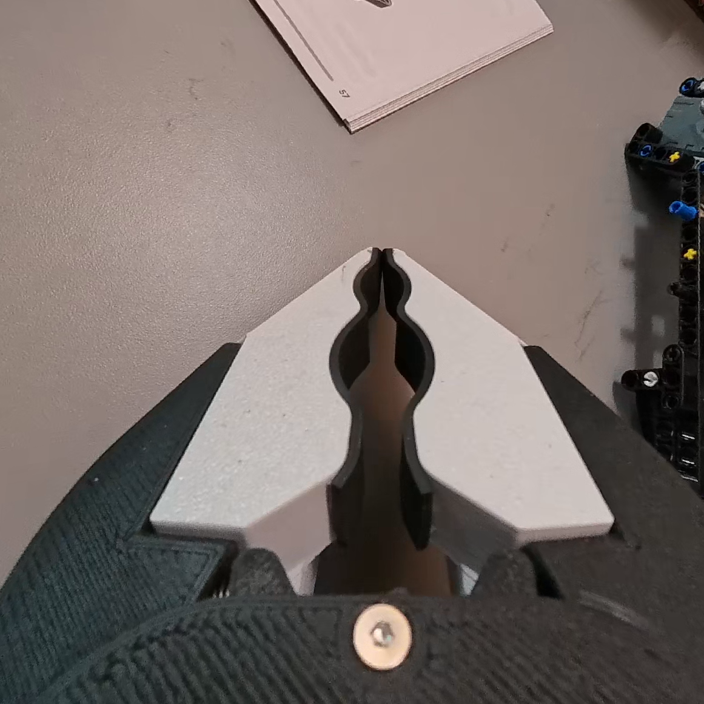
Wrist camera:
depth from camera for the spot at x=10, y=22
132 mm
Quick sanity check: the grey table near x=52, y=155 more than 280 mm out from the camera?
no
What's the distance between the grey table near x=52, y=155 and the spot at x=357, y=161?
88 mm
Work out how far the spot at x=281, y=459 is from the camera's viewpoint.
75 mm
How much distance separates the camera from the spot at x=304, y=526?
73 mm
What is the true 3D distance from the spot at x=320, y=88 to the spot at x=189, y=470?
138 mm
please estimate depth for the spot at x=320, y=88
159 mm
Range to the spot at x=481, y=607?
55 mm
